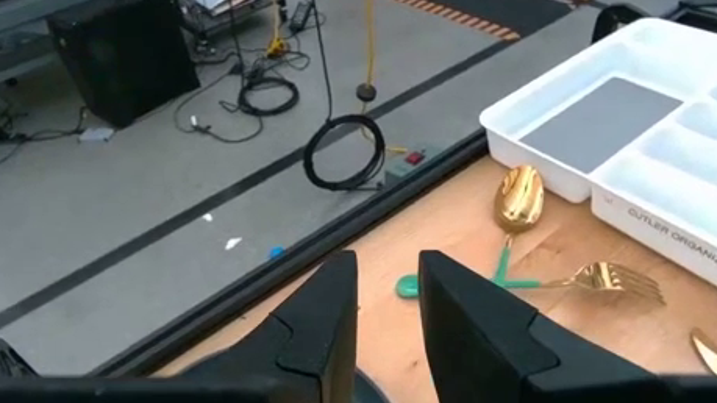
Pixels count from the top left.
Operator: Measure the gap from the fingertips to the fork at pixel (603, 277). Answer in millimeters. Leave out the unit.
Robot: 328
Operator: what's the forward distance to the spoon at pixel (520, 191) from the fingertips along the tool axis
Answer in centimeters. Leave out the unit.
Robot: 32.8
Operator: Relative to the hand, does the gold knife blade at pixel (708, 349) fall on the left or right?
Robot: right
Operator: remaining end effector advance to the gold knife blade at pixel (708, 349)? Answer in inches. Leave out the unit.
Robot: 7.6
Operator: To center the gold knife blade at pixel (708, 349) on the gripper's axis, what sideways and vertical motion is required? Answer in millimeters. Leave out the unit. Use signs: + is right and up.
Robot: (+240, -167)
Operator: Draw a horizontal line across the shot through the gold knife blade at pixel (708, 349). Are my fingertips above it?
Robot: yes
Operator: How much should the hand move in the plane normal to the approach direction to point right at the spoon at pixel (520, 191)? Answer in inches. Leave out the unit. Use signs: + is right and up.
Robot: (+5.7, -3.9)
